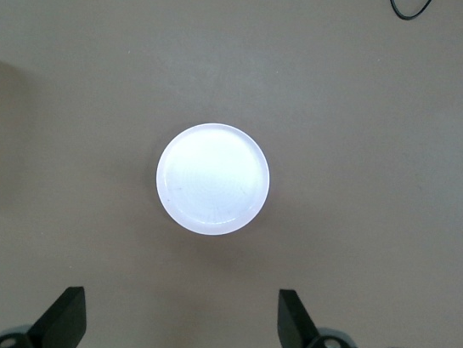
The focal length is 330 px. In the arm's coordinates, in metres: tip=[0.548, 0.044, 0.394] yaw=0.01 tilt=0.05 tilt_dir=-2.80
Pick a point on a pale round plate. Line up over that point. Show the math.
Pale round plate: at (211, 179)
Where the gripper would land: (209, 181)
Error right in the picture: about 0.005 m
Error up in the picture: about 0.004 m
Picture right, in the arm's axes = (cos(yaw), sin(yaw)) = (cos(0.01), sin(0.01)) = (1.000, 0.010)
Picture up, in the arm's axes = (-sin(yaw), cos(yaw)) = (-0.010, 1.000)
Move = error right * picture right + error up * picture up = 0.005 * (1.000, 0.010) + 0.004 * (-0.010, 1.000) = (0.005, 0.004) m
Target = tip + move = (0.548, 0.044) + (0.005, 0.004) = (0.553, 0.048) m
Length of the move = sqrt(0.005^2 + 0.004^2) = 0.006 m
Lined up to begin with (within 0.02 m)? 0.006 < 0.02, so yes
